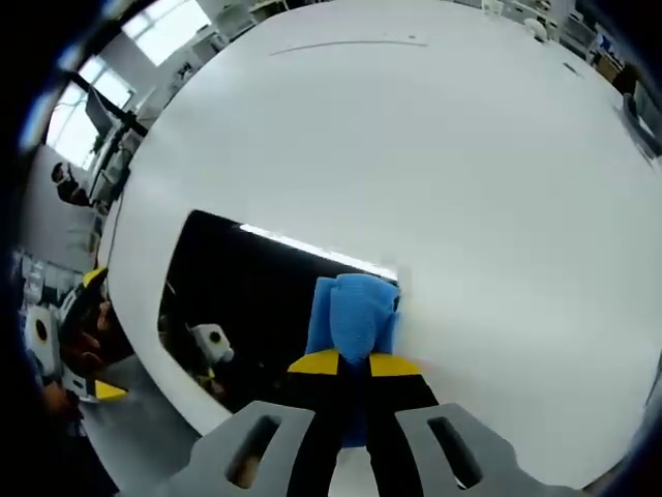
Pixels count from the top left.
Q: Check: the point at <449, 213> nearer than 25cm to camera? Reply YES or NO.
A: YES
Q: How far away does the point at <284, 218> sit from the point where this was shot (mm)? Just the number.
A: 168
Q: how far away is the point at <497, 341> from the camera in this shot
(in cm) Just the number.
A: 11.3
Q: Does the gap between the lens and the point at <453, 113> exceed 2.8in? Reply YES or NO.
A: YES
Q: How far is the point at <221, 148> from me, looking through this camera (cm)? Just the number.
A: 21.7
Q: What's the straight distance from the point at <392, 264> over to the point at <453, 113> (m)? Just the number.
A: 0.161
